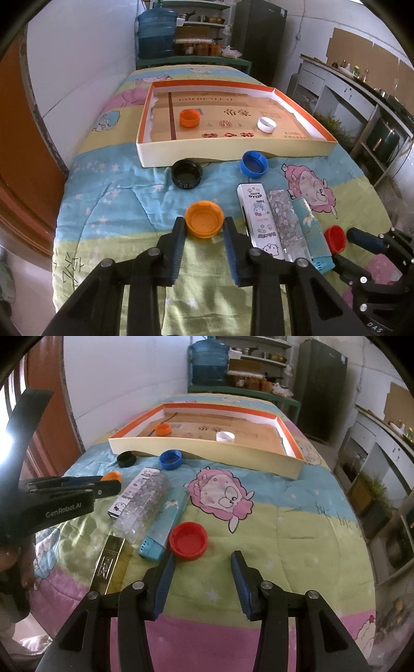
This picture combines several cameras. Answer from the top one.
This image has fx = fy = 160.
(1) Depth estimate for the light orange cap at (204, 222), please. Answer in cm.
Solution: 12.5
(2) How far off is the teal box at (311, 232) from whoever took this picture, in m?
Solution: 0.111
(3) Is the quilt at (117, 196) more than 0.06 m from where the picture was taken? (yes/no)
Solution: Yes.
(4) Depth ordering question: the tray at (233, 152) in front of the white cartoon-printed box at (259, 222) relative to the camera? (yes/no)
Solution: No.
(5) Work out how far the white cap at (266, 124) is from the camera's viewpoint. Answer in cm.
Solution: 23.9
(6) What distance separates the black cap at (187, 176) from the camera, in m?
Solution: 0.154
